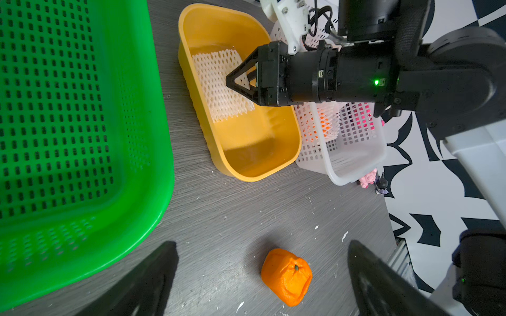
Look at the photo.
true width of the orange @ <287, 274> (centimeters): 7
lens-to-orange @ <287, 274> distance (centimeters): 26
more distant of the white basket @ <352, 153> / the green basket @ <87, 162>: white basket
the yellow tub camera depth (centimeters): 33
